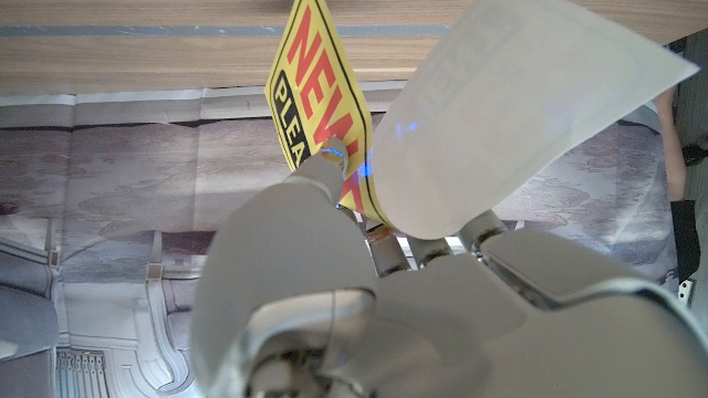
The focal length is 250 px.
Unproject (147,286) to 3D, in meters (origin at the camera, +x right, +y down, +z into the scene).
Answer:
(-0.319, 0.116, 0.389)

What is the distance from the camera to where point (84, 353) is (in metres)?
0.41

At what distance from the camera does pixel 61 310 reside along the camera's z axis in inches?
16.32

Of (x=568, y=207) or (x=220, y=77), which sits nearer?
(x=220, y=77)

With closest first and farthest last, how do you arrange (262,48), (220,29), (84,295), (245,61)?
1. (220,29)
2. (262,48)
3. (245,61)
4. (84,295)

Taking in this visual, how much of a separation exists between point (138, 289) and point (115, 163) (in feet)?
0.64

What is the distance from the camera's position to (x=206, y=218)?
1.264ft

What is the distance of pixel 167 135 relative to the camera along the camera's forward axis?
0.41 metres

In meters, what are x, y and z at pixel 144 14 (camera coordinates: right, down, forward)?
(-0.190, -0.163, 0.228)

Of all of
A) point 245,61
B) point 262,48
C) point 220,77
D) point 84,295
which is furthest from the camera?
point 84,295

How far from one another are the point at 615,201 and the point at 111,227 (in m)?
0.85

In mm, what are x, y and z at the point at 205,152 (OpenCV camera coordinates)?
(-234, -82, 398)

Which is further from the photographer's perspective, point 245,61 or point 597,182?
point 597,182

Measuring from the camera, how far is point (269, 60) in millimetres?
320

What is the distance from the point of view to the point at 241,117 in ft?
1.30

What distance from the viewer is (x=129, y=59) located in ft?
1.01

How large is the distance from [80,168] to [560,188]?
80.4 cm

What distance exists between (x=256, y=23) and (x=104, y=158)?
0.36 m

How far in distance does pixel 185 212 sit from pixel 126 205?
0.10 metres

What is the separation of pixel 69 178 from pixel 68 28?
10.96 inches

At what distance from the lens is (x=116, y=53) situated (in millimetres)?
293

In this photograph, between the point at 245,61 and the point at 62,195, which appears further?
the point at 62,195

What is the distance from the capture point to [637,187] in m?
0.43
